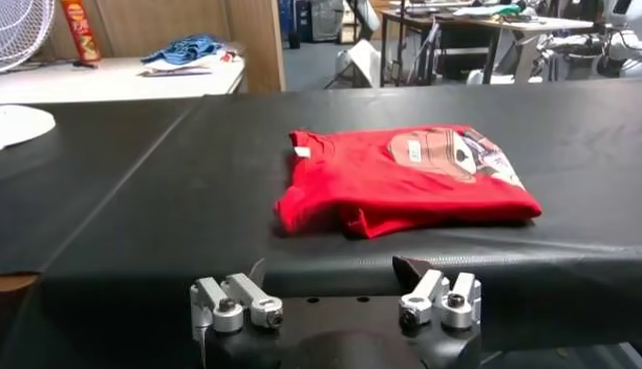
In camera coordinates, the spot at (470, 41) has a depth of 382.2 centimetres.
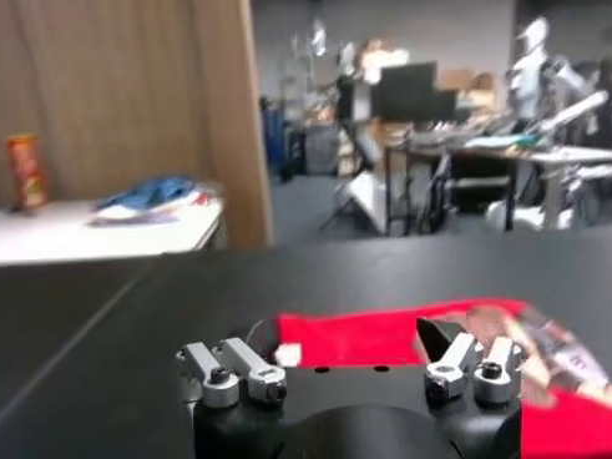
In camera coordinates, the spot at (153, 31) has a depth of 134.0 centimetres.
